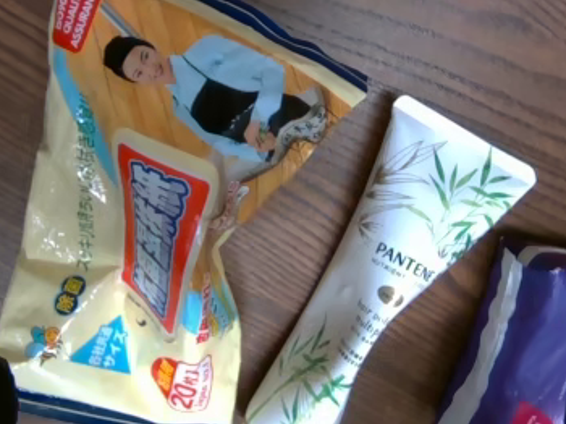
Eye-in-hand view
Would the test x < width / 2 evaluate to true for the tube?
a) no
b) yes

a)

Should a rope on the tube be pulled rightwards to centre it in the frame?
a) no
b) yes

a)

